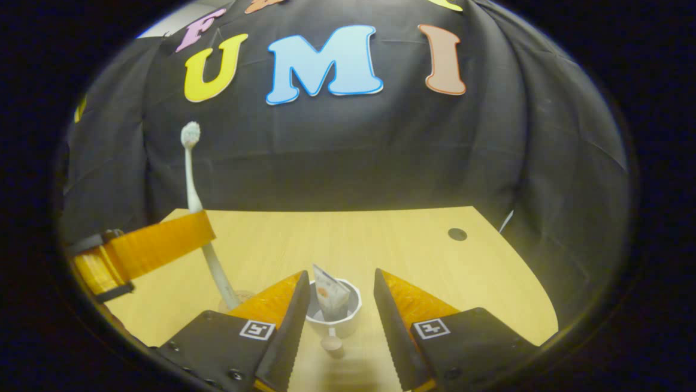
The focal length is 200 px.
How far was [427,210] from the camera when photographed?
0.57m

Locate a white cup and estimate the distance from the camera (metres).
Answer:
(343, 322), 0.169 metres

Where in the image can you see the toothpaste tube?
[330, 296]

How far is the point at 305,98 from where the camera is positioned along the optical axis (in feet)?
1.57

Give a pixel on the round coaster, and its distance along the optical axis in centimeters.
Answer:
(241,296), 26.7 centimeters

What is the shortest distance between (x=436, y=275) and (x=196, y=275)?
1.685 feet

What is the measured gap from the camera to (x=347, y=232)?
480 millimetres

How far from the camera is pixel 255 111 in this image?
493mm

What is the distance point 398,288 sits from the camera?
0.11m

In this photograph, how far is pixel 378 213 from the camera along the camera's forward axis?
1.854ft

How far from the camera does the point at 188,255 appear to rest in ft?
1.11

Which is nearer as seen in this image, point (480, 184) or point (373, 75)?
point (373, 75)

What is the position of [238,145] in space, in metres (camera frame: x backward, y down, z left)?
(-0.533, -0.189, 0.356)

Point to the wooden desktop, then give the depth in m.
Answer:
(414,259), 0.376 m

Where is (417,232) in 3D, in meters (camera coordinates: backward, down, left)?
(-0.467, 0.108, -0.182)

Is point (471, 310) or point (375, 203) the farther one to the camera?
point (375, 203)

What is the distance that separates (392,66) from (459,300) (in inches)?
26.49

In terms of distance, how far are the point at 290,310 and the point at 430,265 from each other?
35.3 cm

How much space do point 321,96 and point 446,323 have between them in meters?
0.58

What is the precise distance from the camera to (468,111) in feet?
1.58
